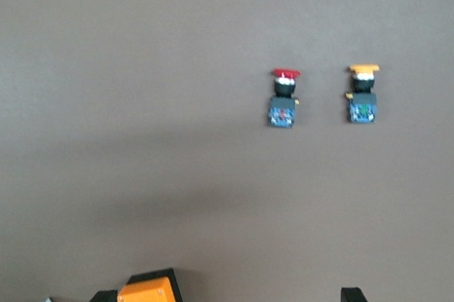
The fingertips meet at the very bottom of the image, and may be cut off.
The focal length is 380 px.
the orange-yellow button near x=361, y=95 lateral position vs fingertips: Right 0.16 m
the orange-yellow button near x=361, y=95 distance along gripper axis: 0.35 m
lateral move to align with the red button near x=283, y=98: Right 0.05 m
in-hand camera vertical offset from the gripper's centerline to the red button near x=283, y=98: Up 0.10 m
